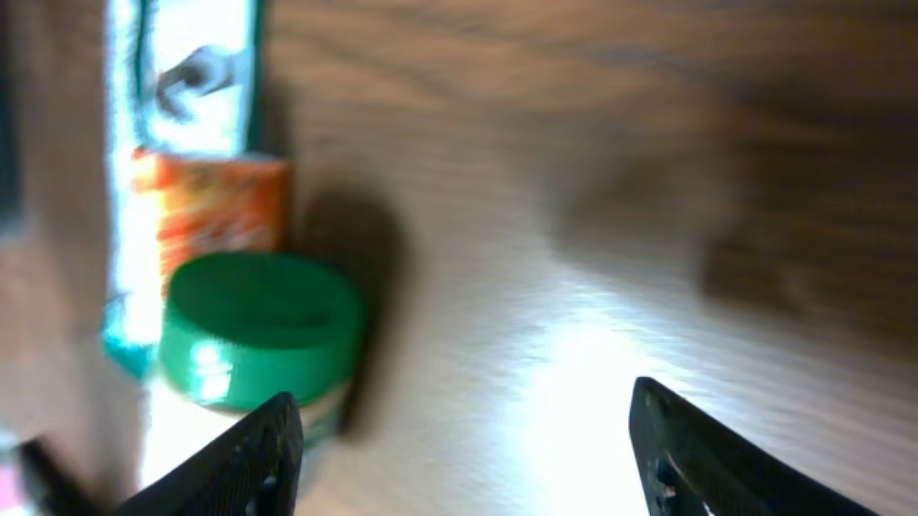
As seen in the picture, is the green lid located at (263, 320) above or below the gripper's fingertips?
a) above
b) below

a) above

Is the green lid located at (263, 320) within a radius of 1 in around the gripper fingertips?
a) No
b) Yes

a) No

